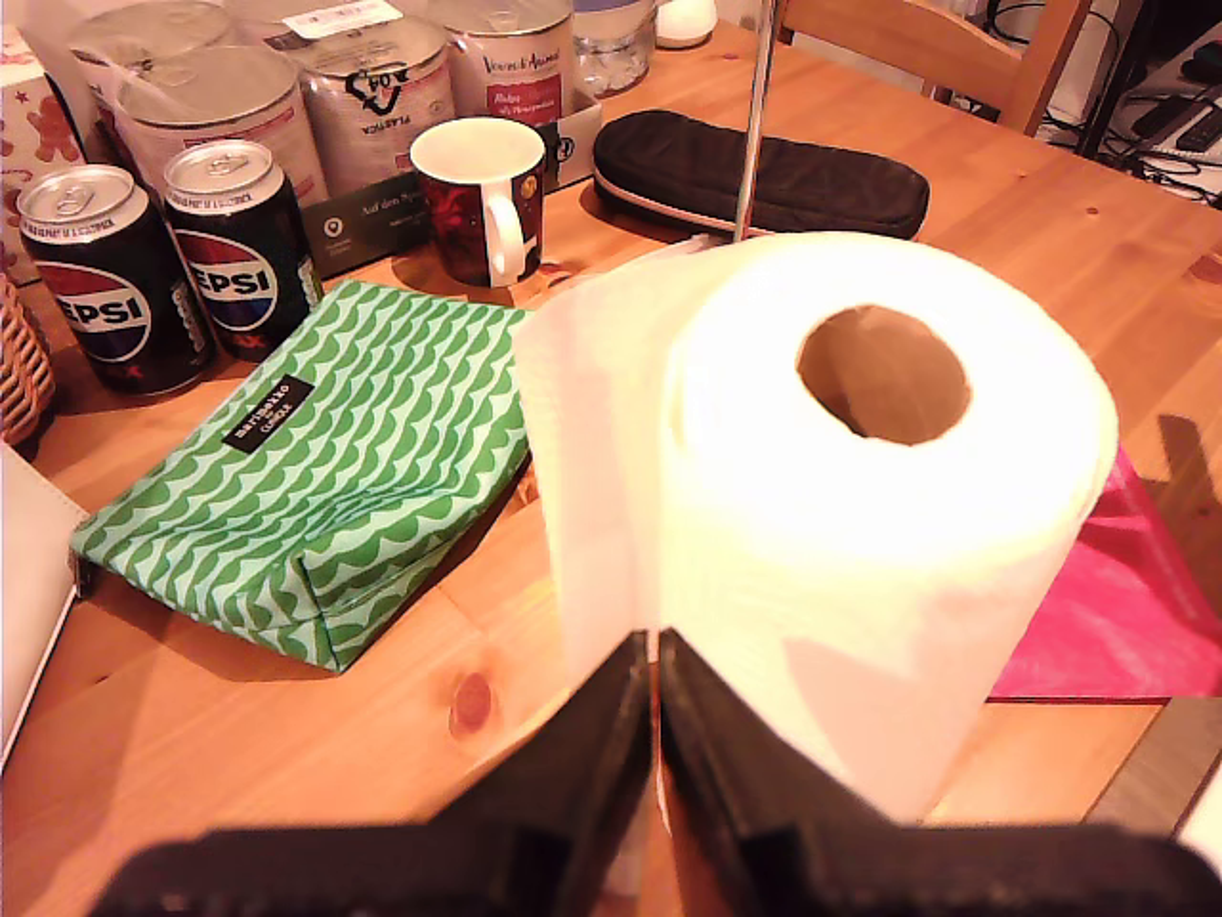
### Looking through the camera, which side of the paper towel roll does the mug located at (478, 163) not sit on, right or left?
right

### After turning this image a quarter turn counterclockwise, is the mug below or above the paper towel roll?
below

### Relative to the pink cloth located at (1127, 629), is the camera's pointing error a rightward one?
no

